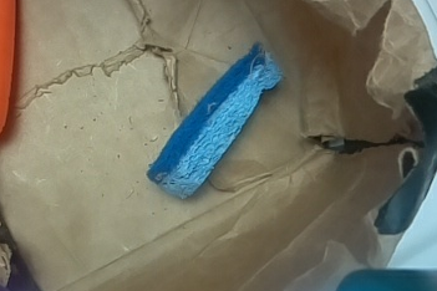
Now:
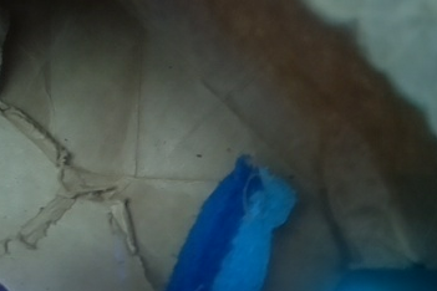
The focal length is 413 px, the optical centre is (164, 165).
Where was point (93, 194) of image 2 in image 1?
[158, 49]
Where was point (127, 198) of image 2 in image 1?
[177, 59]
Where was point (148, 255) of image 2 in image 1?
[182, 95]
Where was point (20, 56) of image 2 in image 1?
out of view
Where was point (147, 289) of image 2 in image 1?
[173, 121]
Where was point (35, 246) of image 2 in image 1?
[109, 75]
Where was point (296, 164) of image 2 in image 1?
[290, 70]
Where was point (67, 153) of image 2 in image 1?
[149, 18]
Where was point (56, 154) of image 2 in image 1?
[143, 16]
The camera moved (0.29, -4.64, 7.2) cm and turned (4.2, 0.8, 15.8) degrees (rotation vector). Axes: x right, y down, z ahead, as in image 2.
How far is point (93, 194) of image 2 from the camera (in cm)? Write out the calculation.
In image 1: (158, 49)
Lens distortion: small
With the camera's turn undone = (158, 49) rotated by (-4.2, -0.8, -15.8) degrees = (126, 87)
Shift in y = 87 - 194 = -107 px
Pixels from centre = 87 - 165 = -78 px
Depth = (focal length · move down - pixels from centre · move ahead) / shift = (413 · (-4.64) - (-78) · 7.2) / (-107) = (-1916.32 - (-561.6)) / (-107) = -1354.72 / (-107) = 12.7 cm
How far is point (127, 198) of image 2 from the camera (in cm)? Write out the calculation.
In image 1: (177, 59)
Lens distortion: small
With the camera's turn undone = (177, 59) rotated by (-4.2, -0.8, -15.8) degrees = (146, 92)
Shift in y = 92 - 198 = -106 px
Pixels from centre = 92 - 165 = -73 px
Depth = (focal length · move down - pixels from centre · move ahead) / shift = (413 · (-4.64) - (-73) · 7.2) / (-106) = (-1916.32 - (-525.6)) / (-106) = -1390.72 / (-106) = 13.1 cm
